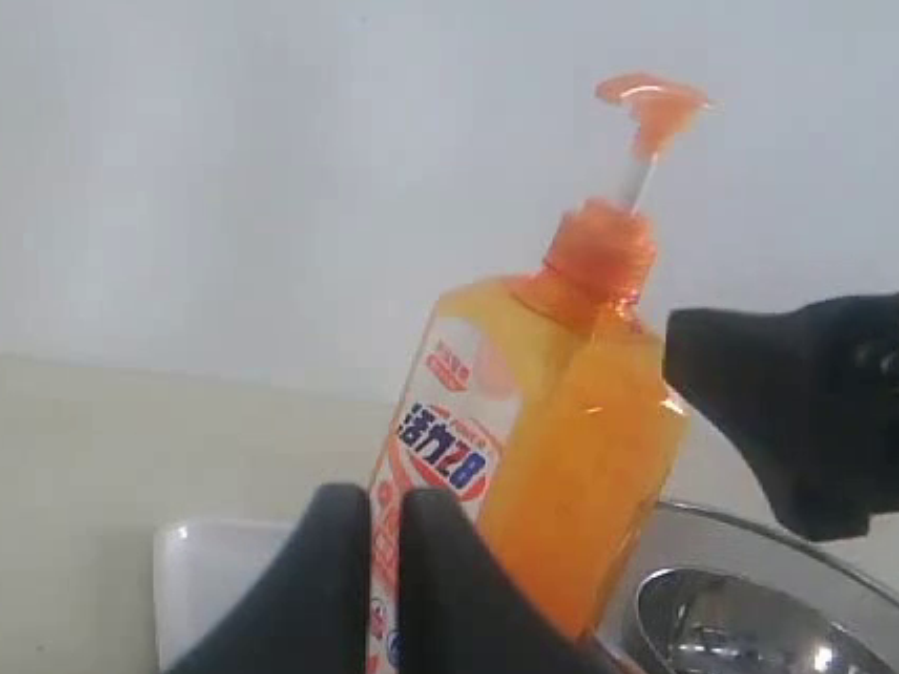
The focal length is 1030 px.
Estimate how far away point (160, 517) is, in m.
0.576
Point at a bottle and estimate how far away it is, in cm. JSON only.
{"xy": [538, 410], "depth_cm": 34.9}
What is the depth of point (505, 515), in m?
0.369
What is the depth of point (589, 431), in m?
0.354
